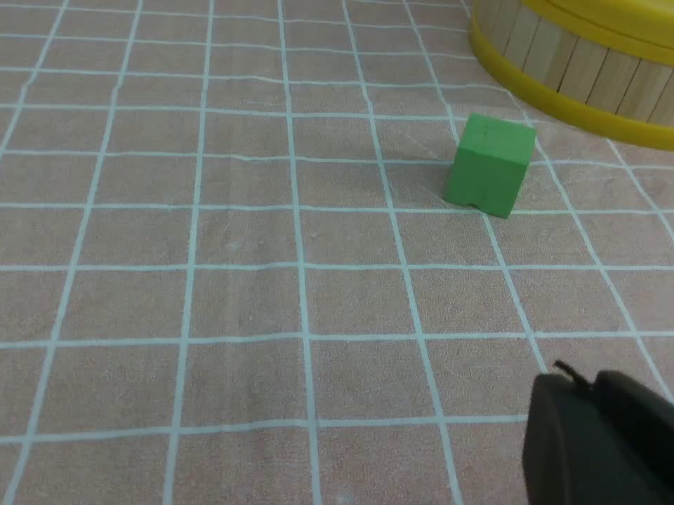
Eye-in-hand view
Prompt: The surface at 621,79 is how far from the camera? [cm] Number only.
Response: 36.3

Prompt: How far into the scene is the surface at 303,307, counting from the camera? [cm] Number only.
Response: 26.7

Prompt: Is the surface at 521,431 nearer the camera than the surface at 670,472, or is it the reverse?
Response: surface at 670,472

Prompt: Can you tell how far the surface at 611,84 is from the camera? [cm] Number only.
Response: 36.8

